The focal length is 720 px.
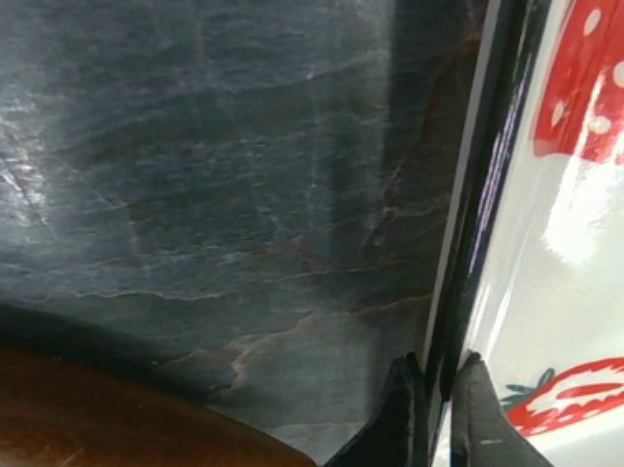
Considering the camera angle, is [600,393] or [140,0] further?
[600,393]

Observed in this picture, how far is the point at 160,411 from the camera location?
0.441ft

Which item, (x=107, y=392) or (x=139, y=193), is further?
(x=107, y=392)

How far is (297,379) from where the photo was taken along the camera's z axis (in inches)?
6.15

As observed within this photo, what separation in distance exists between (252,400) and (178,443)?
2.8cm

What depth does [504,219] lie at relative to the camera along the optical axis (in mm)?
128

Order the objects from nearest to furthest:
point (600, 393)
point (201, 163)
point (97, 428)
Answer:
point (201, 163), point (97, 428), point (600, 393)

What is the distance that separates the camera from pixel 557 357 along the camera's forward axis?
18.1 centimetres

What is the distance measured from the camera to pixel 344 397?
0.557ft

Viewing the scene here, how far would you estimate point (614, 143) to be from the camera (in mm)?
118

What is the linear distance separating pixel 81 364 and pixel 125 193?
0.042 m

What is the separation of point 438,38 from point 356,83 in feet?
0.040

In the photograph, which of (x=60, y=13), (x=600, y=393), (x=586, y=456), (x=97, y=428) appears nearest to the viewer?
(x=60, y=13)

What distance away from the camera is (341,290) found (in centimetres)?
13.4

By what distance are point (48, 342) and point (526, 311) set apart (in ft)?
0.315

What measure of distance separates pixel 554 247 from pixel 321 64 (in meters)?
0.070

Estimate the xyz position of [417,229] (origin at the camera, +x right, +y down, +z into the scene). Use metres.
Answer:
(0.019, -0.001, 0.124)

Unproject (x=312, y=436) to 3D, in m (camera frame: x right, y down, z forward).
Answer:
(0.000, 0.052, 0.184)

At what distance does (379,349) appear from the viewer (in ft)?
0.511

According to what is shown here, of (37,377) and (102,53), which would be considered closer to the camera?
(102,53)

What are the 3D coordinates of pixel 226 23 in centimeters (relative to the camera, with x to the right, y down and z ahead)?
(-0.9, -2.4, 8.6)

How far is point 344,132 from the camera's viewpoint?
10.3 centimetres

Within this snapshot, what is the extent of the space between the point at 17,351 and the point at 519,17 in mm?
91
